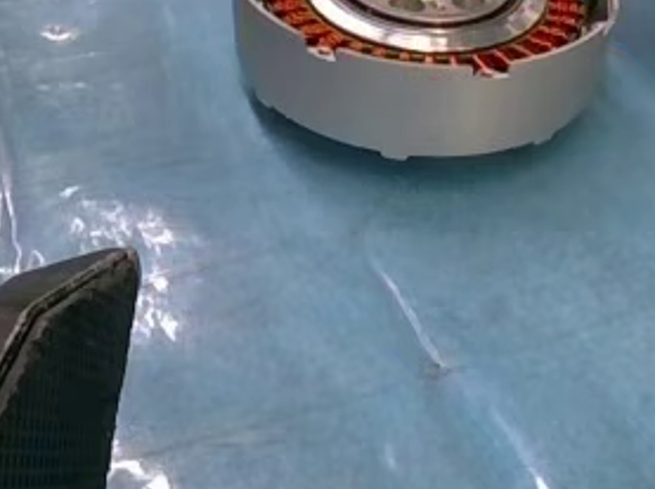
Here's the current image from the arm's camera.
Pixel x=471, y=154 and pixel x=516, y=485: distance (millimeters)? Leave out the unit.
87
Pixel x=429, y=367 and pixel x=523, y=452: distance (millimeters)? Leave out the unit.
24
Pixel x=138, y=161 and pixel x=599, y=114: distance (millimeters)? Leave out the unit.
115
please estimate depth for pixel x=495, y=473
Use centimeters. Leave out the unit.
16.5
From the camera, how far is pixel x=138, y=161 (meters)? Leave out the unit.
0.217
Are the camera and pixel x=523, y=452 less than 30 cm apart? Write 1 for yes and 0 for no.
1
